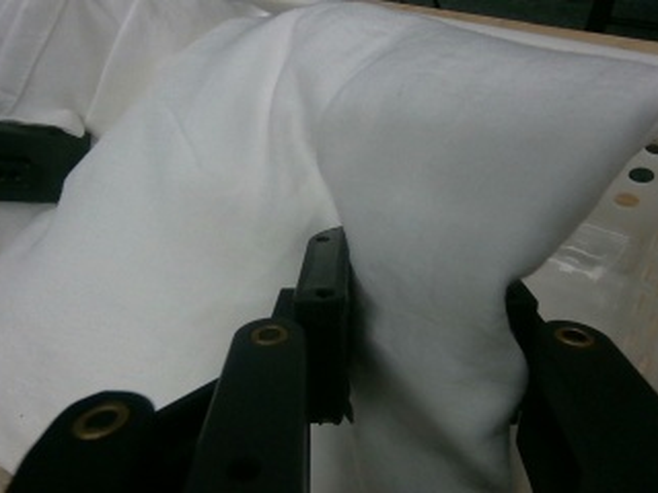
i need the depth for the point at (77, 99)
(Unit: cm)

about 16.3 centimetres

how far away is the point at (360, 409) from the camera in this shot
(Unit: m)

about 0.087 metres

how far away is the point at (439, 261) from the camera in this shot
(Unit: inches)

about 3.1 inches

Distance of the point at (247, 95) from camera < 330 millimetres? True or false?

true

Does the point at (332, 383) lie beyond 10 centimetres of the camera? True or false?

false

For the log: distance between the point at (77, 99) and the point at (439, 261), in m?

about 0.148 metres

